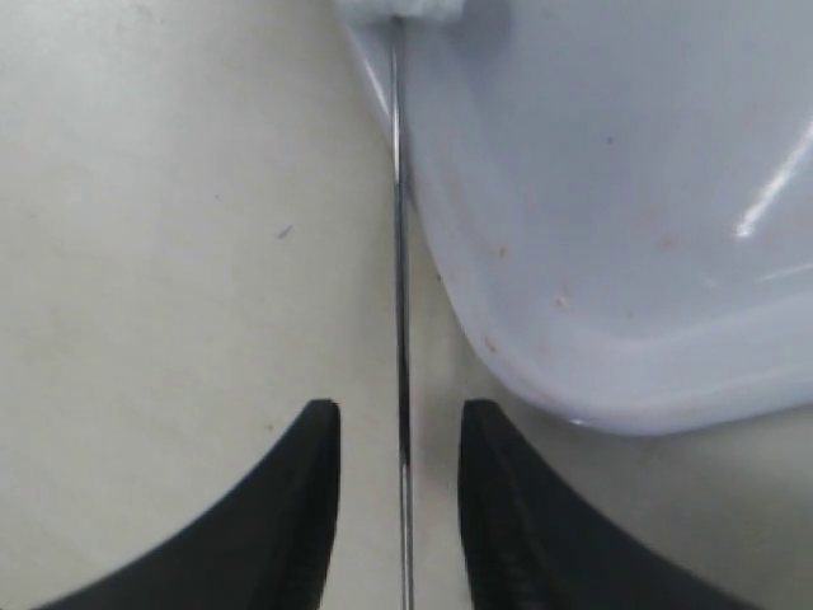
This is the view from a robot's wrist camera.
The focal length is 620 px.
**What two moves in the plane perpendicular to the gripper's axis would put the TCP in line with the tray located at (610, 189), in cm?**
Move 3.9 centimetres to the right and 4.7 centimetres up.

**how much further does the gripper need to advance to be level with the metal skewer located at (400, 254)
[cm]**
Close to 2.7 centimetres.

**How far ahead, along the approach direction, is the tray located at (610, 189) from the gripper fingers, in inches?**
0.6 inches ahead.

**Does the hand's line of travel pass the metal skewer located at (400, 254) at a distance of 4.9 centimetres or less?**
yes

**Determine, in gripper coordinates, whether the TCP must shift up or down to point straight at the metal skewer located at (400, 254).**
The gripper should go up.

